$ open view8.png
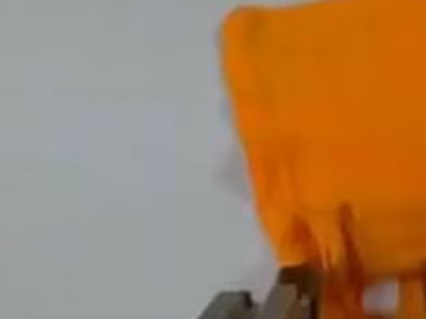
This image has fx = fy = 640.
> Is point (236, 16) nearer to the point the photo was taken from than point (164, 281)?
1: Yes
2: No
2: No
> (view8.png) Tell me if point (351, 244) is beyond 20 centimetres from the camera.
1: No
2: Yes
2: Yes
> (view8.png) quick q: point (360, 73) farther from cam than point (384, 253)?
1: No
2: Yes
2: Yes
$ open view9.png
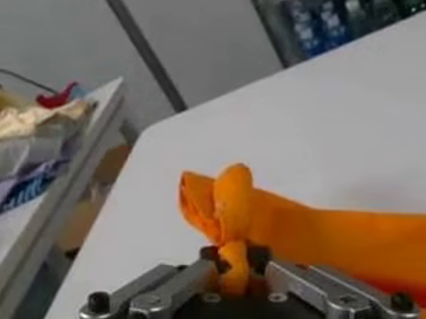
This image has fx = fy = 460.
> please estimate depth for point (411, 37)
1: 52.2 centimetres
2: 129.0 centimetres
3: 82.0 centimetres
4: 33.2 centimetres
1: 52.2 centimetres
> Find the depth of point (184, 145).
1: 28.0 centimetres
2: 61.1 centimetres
2: 61.1 centimetres
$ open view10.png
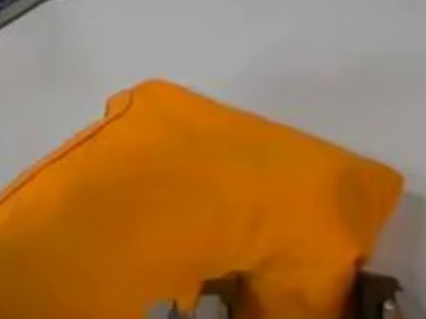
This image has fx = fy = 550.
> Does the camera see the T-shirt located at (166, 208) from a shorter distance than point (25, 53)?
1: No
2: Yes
2: Yes
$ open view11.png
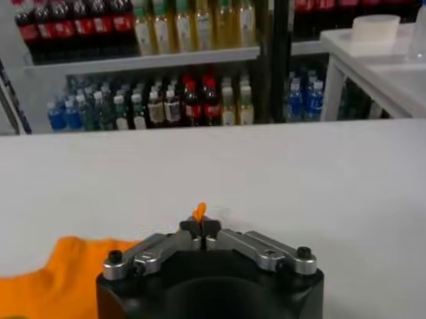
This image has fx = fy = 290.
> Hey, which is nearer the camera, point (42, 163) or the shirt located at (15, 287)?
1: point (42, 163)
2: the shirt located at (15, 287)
2: the shirt located at (15, 287)
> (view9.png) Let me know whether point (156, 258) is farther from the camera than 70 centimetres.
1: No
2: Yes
1: No
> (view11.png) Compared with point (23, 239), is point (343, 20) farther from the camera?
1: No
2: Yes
2: Yes
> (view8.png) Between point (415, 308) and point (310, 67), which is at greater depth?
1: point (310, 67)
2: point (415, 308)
1: point (310, 67)
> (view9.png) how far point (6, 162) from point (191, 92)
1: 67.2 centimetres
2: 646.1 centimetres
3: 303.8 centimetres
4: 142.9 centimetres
4: 142.9 centimetres
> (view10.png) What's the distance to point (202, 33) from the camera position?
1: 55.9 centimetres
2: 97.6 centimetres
1: 55.9 centimetres
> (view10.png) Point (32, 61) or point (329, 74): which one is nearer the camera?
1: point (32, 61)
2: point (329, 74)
2: point (329, 74)
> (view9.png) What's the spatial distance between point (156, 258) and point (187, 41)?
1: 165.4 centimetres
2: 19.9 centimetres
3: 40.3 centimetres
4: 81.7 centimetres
1: 165.4 centimetres
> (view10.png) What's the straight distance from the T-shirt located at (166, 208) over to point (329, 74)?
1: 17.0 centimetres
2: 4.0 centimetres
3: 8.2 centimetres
1: 17.0 centimetres
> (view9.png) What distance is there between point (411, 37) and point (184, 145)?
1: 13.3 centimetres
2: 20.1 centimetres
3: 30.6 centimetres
3: 30.6 centimetres
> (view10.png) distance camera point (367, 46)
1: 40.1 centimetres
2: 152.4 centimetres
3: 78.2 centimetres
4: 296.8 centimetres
1: 40.1 centimetres
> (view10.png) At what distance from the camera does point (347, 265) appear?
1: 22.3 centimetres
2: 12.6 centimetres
1: 22.3 centimetres
